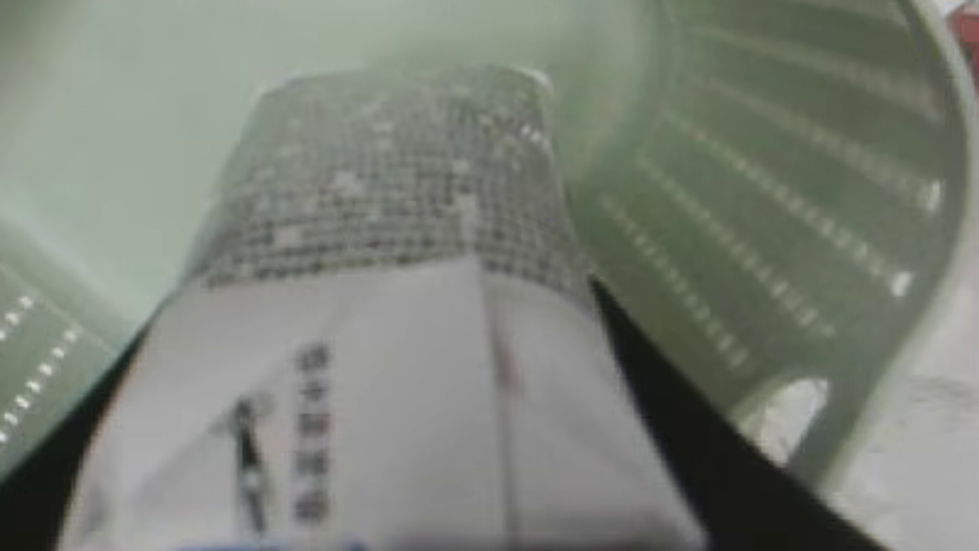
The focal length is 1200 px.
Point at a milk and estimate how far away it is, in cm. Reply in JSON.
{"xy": [397, 400], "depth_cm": 7.3}
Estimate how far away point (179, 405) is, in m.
0.075
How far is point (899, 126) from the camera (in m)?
0.196
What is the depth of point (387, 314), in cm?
8.0
